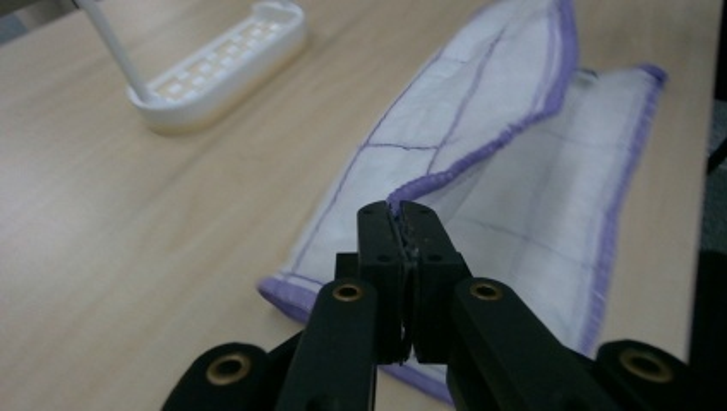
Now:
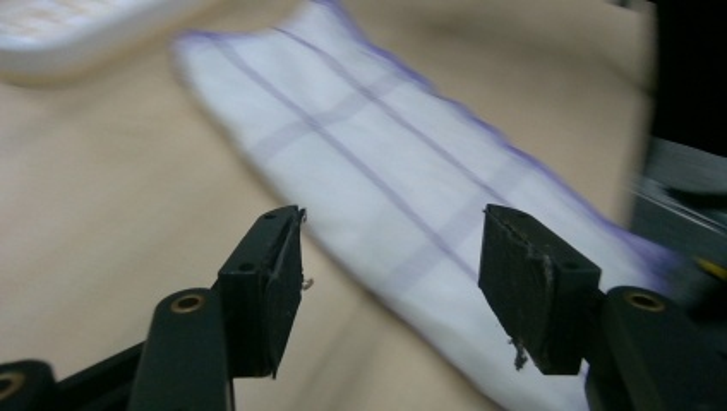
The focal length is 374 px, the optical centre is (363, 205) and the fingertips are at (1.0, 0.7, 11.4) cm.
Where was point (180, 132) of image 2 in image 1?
[295, 146]
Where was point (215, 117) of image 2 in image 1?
[319, 130]
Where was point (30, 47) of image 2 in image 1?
[178, 104]
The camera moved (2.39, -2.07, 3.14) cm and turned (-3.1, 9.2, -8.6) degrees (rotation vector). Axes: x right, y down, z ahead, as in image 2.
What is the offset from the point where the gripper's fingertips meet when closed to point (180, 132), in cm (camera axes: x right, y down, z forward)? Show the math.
In image 1: (295, 146)
Lens distortion: small
Corrected for the turn = (295, 146) rotated by (3.1, -9.2, 8.6) degrees = (242, 107)
Parallax in x = 242 - 180 = 62 px
Pixels from centre = 242 - 363 = -121 px
Depth = (focal length · move right - pixels from centre · move ahead) / parallax = (374 · 2.39 - (-121) · 3.14) / 62 = (893.86 - (-379.94)) / 62 = 1273.8 / 62 = 20.5 cm
Right of the camera = (x - centre x) · depth / focal length = (180 - 363) · 20.5 / 374 = -10.0 cm
Down from the camera = (y - centre y) · depth / focal length = (132 - 205) · 20.5 / 374 = -4.0 cm
Offset = (right, down, depth) - fingertips = (-10.0, -4.0, 20.5) - (1.0, 0.7, 11.4) = (-11.0, -4.7, 9.1) cm
If I closed now, would that point be between the fingertips? no
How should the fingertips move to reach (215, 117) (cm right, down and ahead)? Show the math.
In image 1: (319, 130)
Lens distortion: small
Corrected for the turn = (319, 130) rotated by (3.1, -9.2, 8.6) degrees = (270, 95)
Parallax in x = 270 - 215 = 55 px
Pixels from centre = 270 - 363 = -93 px
Depth = (focal length · move right - pixels from centre · move ahead) / parallax = (374 · 2.39 - (-93) · 3.14) / 55 = (893.86 - (-292.02)) / 55 = 1185.88 / 55 = 21.6 cm
Right of the camera = (x - centre x) · depth / focal length = (215 - 363) · 21.6 / 374 = -8.5 cm
Down from the camera = (y - centre y) · depth / focal length = (117 - 205) · 21.6 / 374 = -5.1 cm
Offset = (right, down, depth) - fingertips = (-8.5, -5.1, 21.6) - (1.0, 0.7, 11.4) = (-9.5, -5.8, 10.2) cm
If I closed now, would that point be between the fingertips? no
